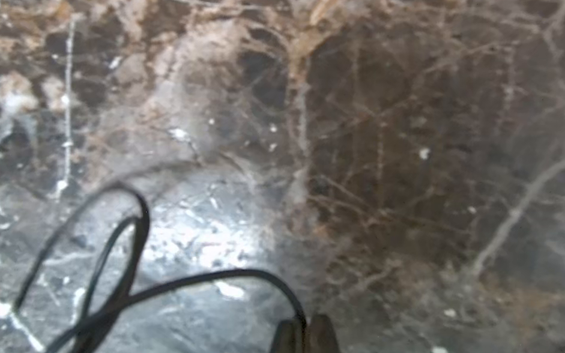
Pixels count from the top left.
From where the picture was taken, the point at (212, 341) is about 11.9 centimetres away.
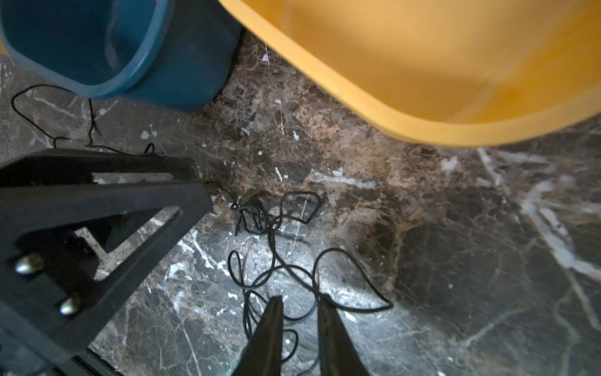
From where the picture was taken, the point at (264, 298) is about 15.3 centimetres away.
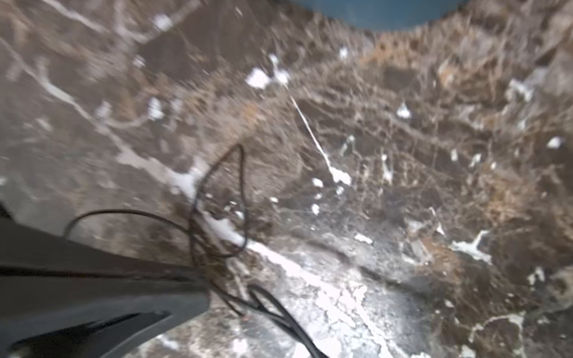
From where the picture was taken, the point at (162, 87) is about 19.4 centimetres away.
